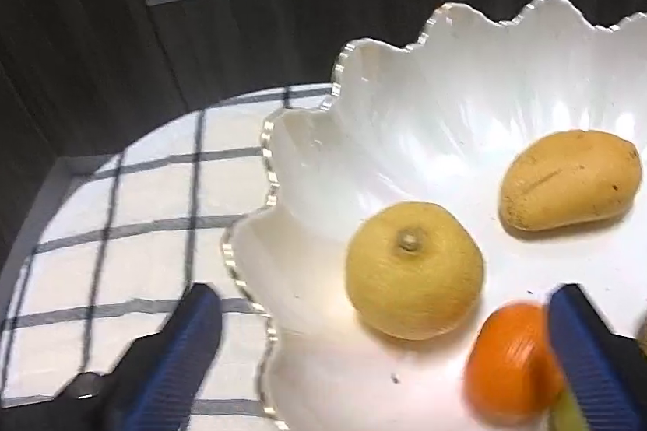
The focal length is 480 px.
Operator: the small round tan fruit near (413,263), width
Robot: The real-world width of the small round tan fruit near (413,263) is close to 2.0 inches.
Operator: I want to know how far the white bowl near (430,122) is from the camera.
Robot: The white bowl near (430,122) lies at roughly 10.3 inches from the camera.
